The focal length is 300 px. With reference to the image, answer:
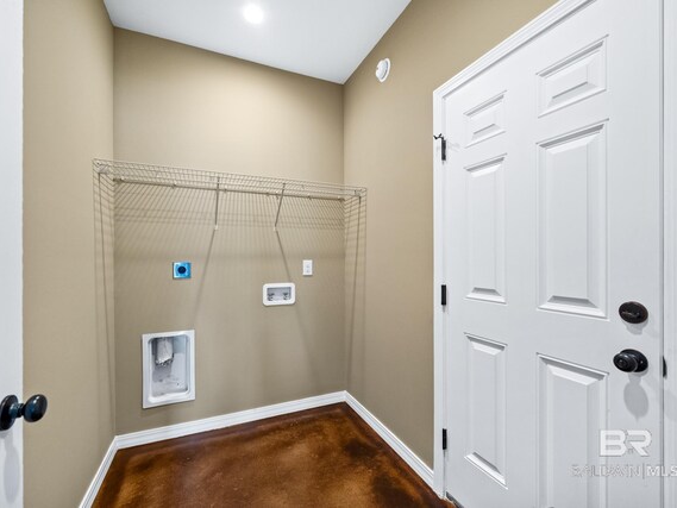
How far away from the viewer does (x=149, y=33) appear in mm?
2027

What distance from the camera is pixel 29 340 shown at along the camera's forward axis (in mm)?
1013

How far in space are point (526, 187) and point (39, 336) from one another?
1859 mm

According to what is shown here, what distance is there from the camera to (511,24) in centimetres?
123

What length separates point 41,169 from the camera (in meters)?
1.10

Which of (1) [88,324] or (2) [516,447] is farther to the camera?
(1) [88,324]

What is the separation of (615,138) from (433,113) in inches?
34.2

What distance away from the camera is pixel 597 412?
97 centimetres

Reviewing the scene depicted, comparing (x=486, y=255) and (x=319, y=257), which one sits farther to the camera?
(x=319, y=257)

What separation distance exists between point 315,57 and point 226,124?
83 cm

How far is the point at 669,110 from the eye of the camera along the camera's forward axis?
31.8 inches

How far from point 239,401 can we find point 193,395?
0.33m

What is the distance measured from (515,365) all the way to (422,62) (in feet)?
5.30

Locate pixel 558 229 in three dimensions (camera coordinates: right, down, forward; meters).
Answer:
(0.76, -0.09, 1.06)

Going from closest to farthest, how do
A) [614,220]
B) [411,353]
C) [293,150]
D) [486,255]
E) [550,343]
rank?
[614,220] < [550,343] < [486,255] < [411,353] < [293,150]

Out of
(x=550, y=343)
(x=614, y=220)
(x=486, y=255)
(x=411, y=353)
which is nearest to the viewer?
(x=614, y=220)

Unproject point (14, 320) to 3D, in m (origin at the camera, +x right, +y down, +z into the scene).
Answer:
(-0.74, 0.15, 0.69)

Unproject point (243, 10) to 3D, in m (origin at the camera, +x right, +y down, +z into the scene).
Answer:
(-0.57, -1.47, 1.83)

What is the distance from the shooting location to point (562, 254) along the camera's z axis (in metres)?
1.05

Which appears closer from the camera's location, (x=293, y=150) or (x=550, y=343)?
(x=550, y=343)

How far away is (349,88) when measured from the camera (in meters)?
2.53

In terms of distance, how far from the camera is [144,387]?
200cm

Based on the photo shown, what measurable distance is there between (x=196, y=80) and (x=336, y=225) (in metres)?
1.45
